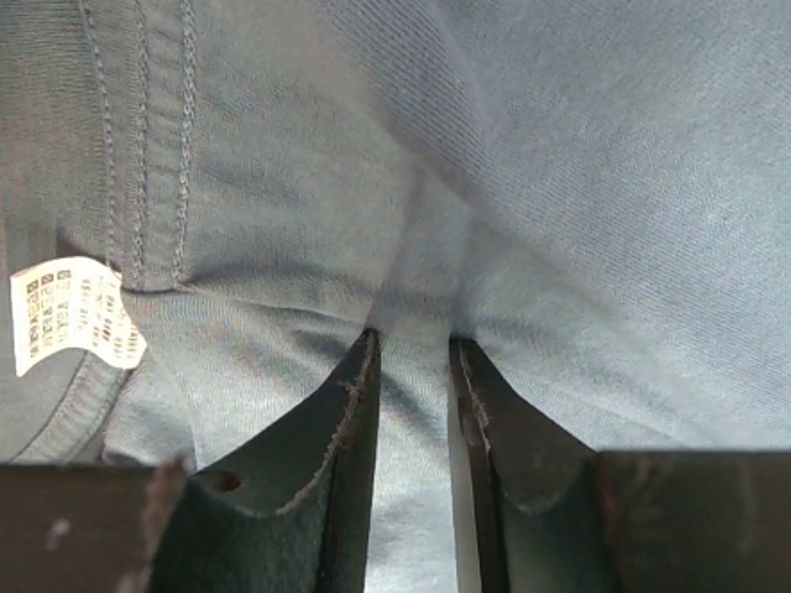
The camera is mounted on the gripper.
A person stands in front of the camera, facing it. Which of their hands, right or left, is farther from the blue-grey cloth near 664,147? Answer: right
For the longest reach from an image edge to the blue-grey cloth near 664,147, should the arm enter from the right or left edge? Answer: left
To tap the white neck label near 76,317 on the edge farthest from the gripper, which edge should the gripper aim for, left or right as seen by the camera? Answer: left
